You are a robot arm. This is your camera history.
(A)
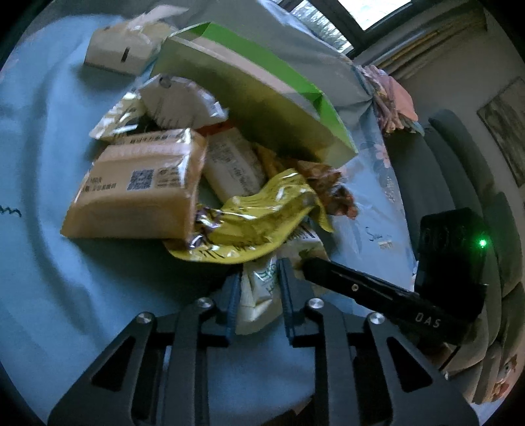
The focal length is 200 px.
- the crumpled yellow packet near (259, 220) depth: 13 cm
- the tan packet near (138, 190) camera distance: 9 cm
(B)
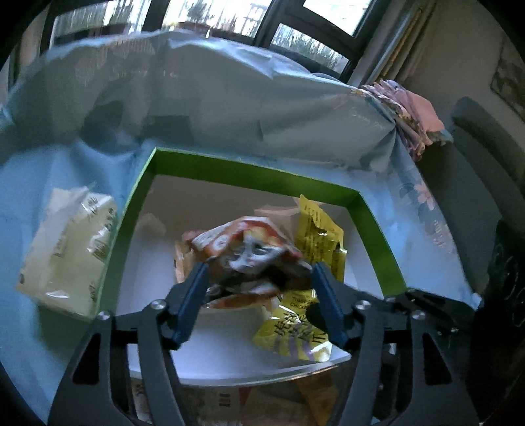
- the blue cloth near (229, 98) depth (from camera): 34 cm
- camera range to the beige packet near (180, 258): 18 cm
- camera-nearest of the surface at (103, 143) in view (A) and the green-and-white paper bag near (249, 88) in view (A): The surface at (103, 143) in view (A)
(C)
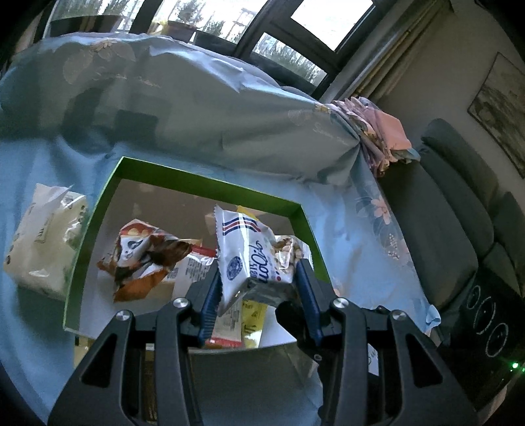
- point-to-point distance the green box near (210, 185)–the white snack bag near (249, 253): 17 cm
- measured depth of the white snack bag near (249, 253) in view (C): 11 cm
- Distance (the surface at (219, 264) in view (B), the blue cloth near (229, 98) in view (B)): 34 cm
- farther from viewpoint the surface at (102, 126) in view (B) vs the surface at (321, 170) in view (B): The surface at (321, 170) in view (B)
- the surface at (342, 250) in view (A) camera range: 24 cm
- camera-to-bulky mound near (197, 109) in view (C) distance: 36 cm
